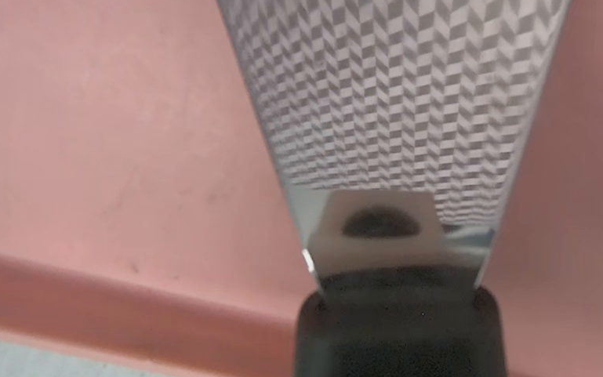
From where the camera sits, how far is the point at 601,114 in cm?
9.5

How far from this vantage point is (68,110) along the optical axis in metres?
0.102

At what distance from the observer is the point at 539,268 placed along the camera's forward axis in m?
0.112

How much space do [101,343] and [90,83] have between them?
0.049m

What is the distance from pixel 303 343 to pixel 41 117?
2.46 inches

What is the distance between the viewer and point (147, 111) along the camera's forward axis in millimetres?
101

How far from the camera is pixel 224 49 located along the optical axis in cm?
9.4

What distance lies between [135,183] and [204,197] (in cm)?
1.4

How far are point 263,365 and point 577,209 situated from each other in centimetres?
7.2

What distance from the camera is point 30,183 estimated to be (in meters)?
0.109

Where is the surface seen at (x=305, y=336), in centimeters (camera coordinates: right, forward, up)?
(0.1, 8.3, -2.0)

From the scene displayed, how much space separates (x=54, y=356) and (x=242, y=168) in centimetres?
6.5

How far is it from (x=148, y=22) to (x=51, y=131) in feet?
0.093

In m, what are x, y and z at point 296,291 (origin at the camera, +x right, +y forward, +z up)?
(0.000, 0.118, -0.020)

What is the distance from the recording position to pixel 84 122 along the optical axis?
0.337ft

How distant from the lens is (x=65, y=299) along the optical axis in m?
0.118

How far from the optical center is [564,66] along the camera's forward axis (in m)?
0.091

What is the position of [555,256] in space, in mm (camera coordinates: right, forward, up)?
(55, 110, -13)
